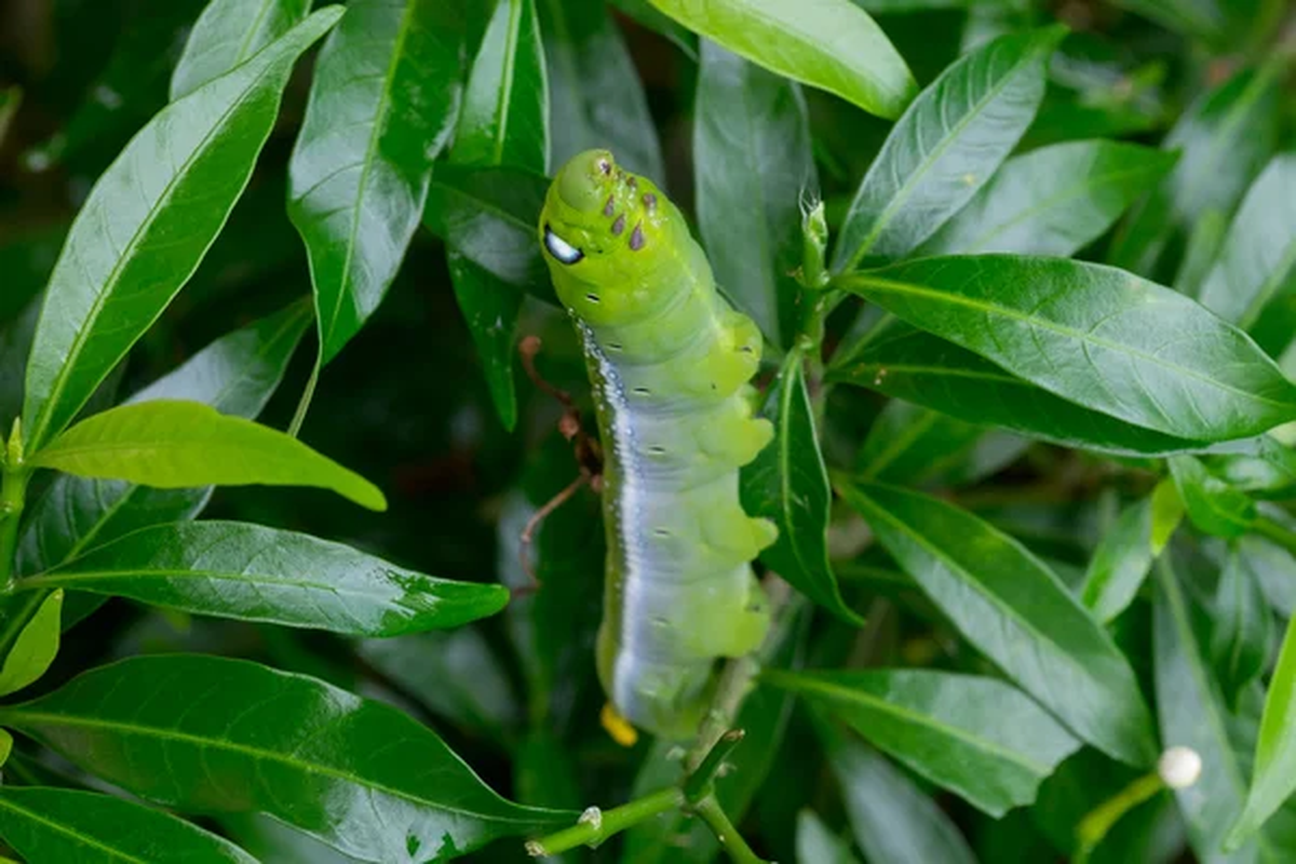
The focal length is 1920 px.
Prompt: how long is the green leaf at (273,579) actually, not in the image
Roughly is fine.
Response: 6 cm

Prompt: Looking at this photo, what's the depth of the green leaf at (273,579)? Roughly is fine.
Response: 24 cm

